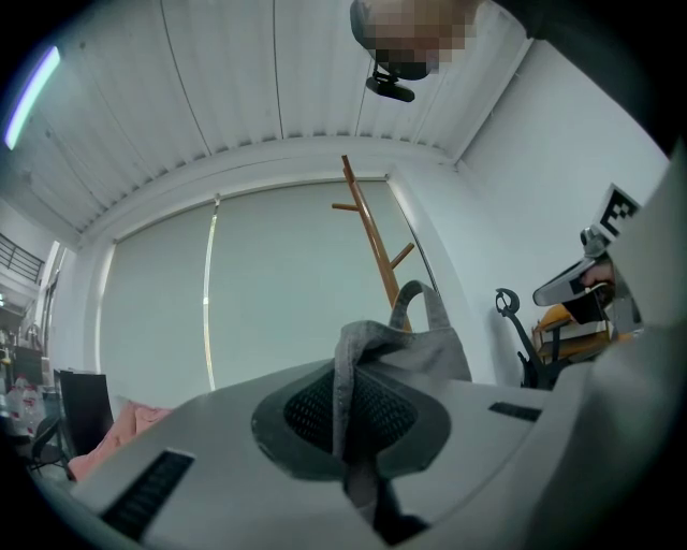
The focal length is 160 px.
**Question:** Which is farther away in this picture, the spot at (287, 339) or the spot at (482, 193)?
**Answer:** spot at (482, 193)

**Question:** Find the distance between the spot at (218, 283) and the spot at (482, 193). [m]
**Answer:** 2.84

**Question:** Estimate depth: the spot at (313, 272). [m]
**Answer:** 1.17

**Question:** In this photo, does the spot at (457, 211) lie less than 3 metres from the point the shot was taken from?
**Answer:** Yes.

